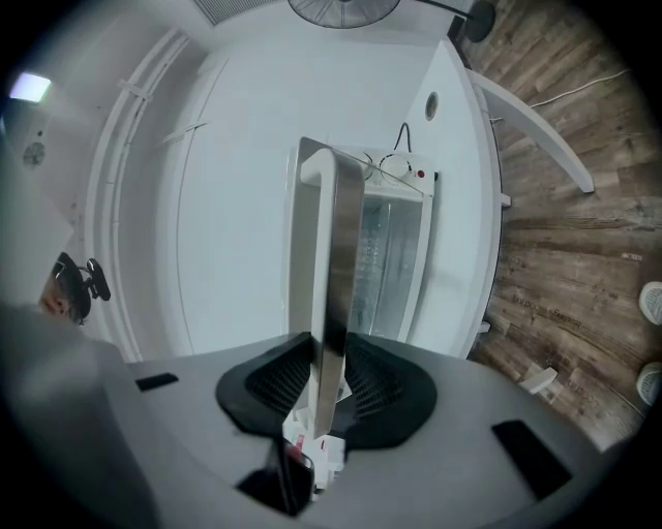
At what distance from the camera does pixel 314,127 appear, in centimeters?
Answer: 67.0 cm.
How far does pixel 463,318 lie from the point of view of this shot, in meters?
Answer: Roughly 0.154 m from the viewpoint.
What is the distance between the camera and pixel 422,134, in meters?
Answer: It's about 0.280 m away.
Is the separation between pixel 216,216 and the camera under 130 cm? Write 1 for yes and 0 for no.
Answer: 1
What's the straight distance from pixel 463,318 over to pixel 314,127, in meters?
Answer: approx 0.973 m
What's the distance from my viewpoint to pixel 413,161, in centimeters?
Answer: That's 20.3 cm.
